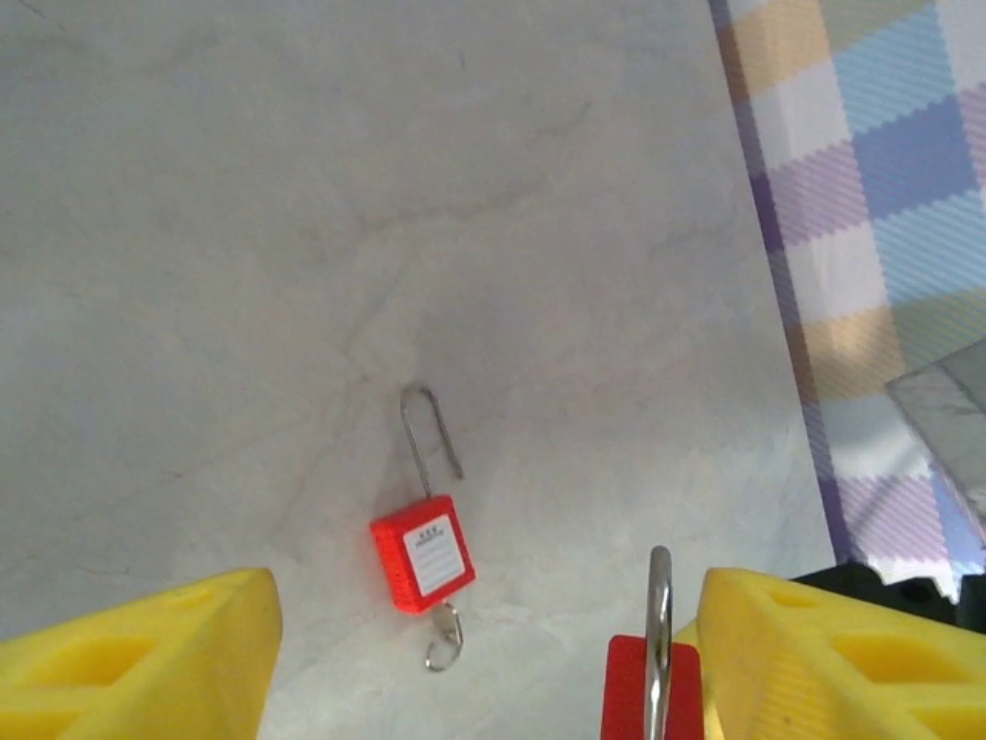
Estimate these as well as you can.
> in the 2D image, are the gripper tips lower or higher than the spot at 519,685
In the 2D image, the gripper tips appear higher than the spot at 519,685.
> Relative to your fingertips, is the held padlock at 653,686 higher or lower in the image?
The held padlock at 653,686 is lower in the image.
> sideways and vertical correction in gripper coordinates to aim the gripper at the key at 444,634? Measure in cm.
The sideways and vertical offset from the gripper's axis to the key at 444,634 is 2.1cm to the left and 18.4cm down.
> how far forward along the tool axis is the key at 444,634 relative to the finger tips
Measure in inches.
5.9in forward.
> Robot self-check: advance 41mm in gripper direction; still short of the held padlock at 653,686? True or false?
false
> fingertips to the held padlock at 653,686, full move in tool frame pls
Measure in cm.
You'd move 3.7cm to the right, 4.9cm down and 2.1cm forward.
